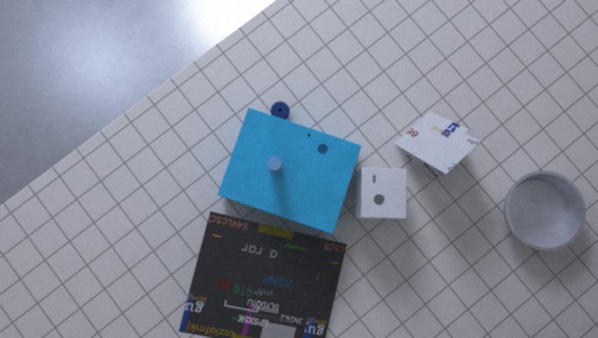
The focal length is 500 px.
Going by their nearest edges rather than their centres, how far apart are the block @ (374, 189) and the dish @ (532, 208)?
~15.8 cm
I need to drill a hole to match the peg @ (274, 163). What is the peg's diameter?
~1.9 cm
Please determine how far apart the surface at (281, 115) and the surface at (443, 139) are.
~25.1 cm
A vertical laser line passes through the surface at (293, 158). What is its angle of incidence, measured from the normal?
~0 deg
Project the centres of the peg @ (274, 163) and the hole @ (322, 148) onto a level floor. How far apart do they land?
~7.3 cm
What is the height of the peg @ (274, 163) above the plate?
~4.8 cm
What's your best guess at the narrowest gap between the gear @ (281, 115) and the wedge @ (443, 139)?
~17.4 cm
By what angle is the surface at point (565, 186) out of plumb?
~15 deg
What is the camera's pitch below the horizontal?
~83 deg
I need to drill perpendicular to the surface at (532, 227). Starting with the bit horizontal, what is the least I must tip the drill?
~90 deg
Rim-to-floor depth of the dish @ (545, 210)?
~2.9 cm
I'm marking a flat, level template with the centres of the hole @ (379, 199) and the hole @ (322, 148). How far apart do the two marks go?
~10.9 cm
